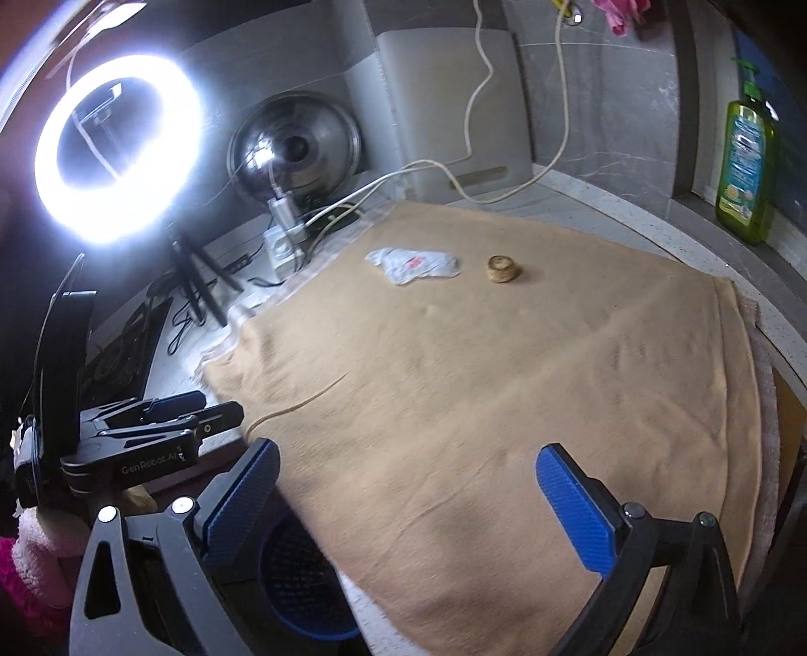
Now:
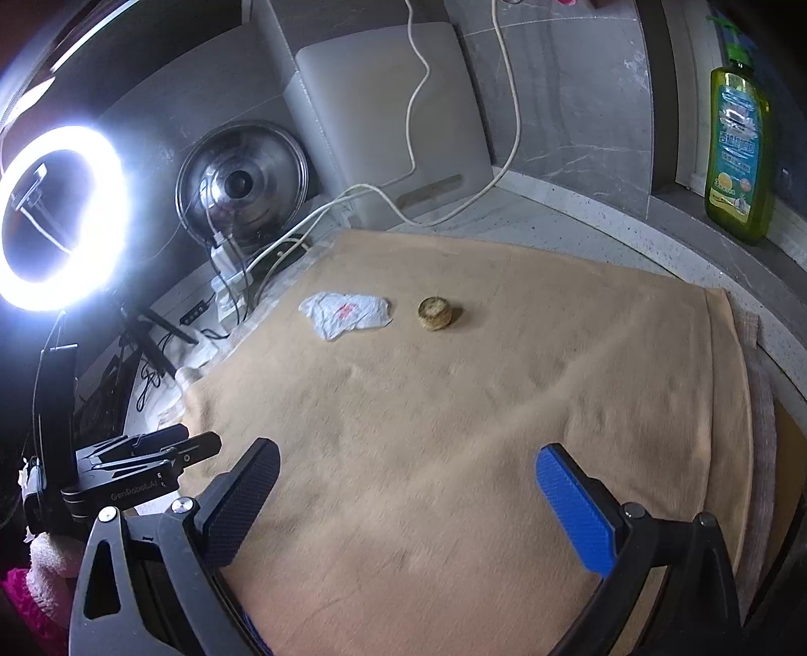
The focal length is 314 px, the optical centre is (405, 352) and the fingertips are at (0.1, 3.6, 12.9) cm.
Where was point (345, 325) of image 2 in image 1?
[416, 273]
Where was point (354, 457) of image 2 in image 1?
[441, 377]
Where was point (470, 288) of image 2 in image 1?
[526, 255]
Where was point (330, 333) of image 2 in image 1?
[401, 279]
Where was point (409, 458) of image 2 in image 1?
[494, 377]
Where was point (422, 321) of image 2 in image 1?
[491, 274]
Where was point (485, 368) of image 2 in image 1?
[548, 312]
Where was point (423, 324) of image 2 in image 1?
[491, 276]
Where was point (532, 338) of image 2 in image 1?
[582, 295]
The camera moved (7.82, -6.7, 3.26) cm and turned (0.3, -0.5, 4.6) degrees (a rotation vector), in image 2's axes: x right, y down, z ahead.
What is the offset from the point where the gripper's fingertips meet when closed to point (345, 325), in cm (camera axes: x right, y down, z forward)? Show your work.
Same point in image 1: (416, 273)
Lens distortion: small
Without the rotation = (416, 273) rotated by (-0.3, 0.5, -4.6) degrees = (412, 274)
Parallax in x = 412 - 345 = 67 px
Pixels from centre = 412 - 405 = 7 px
Depth = (focal length · move right - pixels from centre · move ahead) / parallax = (314 · 7.82 - 7 · 3.26) / 67 = (2455.48 - 22.82) / 67 = 2432.66 / 67 = 36.3 cm
Right of the camera ≈ -7.1 cm
Down from the camera ≈ -3.2 cm
Offset = (right, down, depth) - fingertips = (-7.1, -3.2, 36.3) - (0.1, 3.6, 12.9) = (-7.2, -6.8, 23.4) cm
Between the fingers? no
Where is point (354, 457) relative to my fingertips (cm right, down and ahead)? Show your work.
Same point in image 1: (441, 377)
Lens distortion: small
Without the rotation = (441, 377) rotated by (-0.3, 0.5, -4.6) degrees = (446, 376)
Parallax in x = 446 - 354 = 92 px
Pixels from centre = 446 - 405 = 41 px
Depth = (focal length · move right - pixels from centre · move ahead) / parallax = (314 · 7.82 - 41 · 3.26) / 92 = (2455.48 - 133.66) / 92 = 2321.82 / 92 = 25.2 cm
Right of the camera ≈ -4.3 cm
Down from the camera ≈ 8.9 cm
Offset = (right, down, depth) - fingertips = (-4.3, 8.9, 25.2) - (0.1, 3.6, 12.9) = (-4.4, 5.3, 12.3) cm
Between the fingers? no
